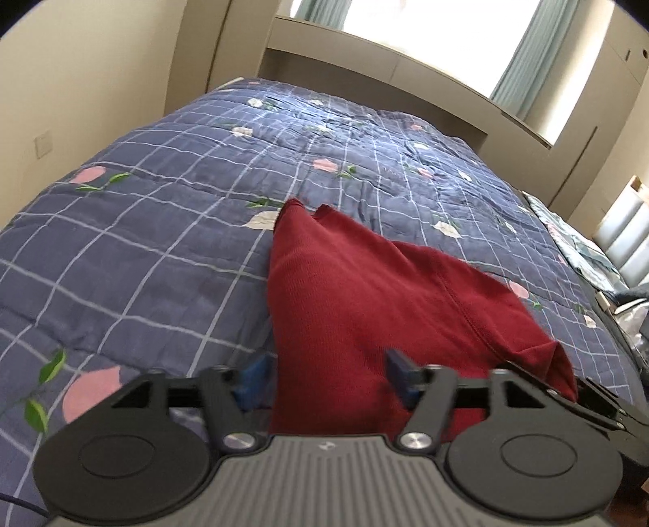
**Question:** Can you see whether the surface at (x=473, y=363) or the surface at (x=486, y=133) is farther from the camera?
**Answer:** the surface at (x=486, y=133)

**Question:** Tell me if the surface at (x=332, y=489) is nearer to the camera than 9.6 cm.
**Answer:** yes

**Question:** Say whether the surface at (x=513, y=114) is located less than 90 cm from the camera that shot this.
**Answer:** no

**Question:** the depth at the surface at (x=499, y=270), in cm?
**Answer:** 40.2 cm

